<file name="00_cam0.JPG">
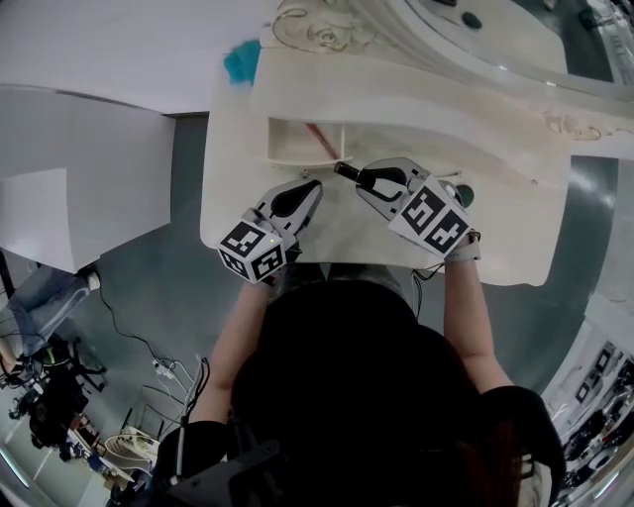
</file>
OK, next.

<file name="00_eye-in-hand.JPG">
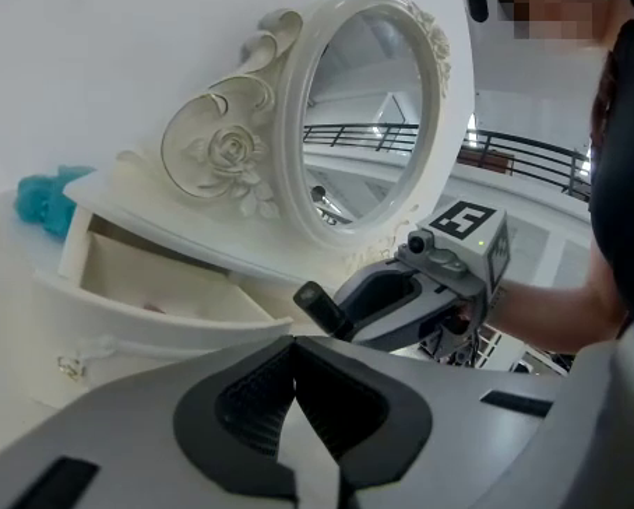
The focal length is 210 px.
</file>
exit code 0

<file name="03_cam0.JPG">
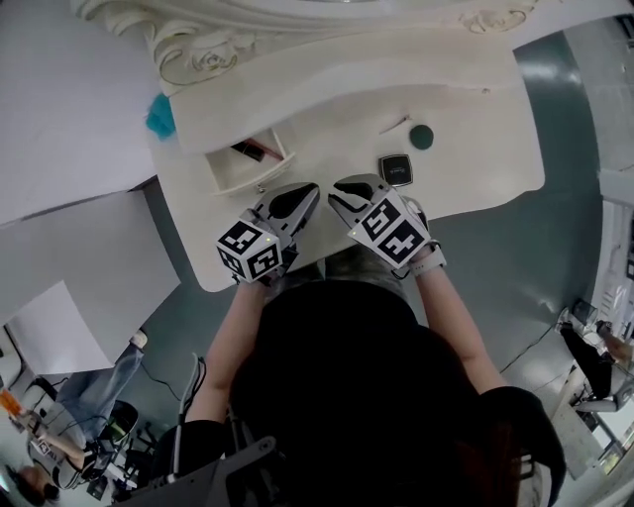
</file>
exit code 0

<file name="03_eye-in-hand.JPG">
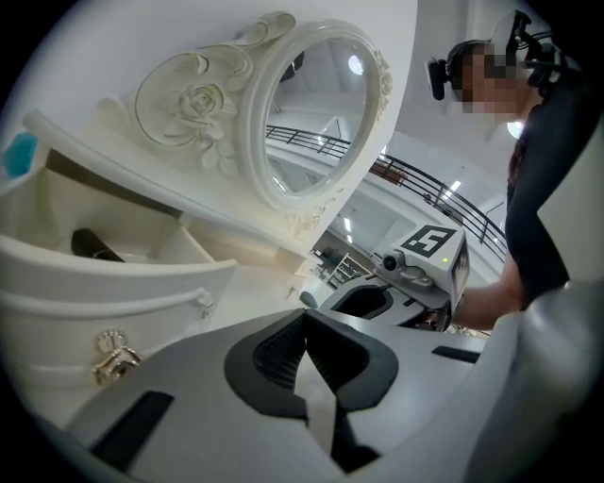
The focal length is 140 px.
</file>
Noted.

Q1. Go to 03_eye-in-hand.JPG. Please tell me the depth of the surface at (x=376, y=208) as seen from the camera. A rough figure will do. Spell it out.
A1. Three hundred fifteen centimetres.

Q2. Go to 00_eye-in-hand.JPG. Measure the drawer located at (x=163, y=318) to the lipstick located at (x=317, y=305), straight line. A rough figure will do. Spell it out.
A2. Ten centimetres.

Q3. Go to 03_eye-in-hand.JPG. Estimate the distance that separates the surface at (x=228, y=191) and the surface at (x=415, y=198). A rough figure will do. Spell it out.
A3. Three hundred twenty-two centimetres.

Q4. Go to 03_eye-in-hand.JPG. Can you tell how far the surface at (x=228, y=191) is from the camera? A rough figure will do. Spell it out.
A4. Twenty-six centimetres.

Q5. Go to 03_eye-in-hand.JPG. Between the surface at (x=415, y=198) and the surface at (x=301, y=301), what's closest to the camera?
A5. The surface at (x=301, y=301).

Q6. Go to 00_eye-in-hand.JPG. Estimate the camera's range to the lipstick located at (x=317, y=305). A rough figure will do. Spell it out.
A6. Fifteen centimetres.

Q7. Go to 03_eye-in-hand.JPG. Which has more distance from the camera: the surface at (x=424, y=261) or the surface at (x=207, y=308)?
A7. The surface at (x=424, y=261).

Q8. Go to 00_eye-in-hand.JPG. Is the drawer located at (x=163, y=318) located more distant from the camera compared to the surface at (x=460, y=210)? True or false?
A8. False.

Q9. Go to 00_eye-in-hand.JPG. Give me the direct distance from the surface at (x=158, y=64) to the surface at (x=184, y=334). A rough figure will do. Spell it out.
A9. Thirty-two centimetres.

